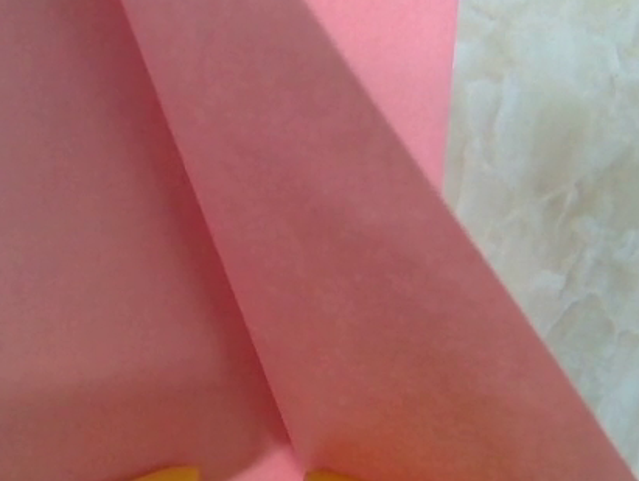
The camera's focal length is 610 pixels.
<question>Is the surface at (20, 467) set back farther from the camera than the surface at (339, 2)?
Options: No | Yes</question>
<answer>No</answer>
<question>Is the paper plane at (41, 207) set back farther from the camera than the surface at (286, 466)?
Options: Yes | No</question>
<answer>No</answer>
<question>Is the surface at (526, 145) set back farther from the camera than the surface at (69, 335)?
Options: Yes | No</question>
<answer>Yes</answer>
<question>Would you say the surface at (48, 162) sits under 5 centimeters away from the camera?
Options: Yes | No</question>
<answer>No</answer>
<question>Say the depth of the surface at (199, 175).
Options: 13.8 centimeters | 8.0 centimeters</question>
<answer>8.0 centimeters</answer>
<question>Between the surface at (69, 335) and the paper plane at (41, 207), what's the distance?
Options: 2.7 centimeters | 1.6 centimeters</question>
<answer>1.6 centimeters</answer>
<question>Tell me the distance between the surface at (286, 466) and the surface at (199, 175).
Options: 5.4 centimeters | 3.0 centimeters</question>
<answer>5.4 centimeters</answer>
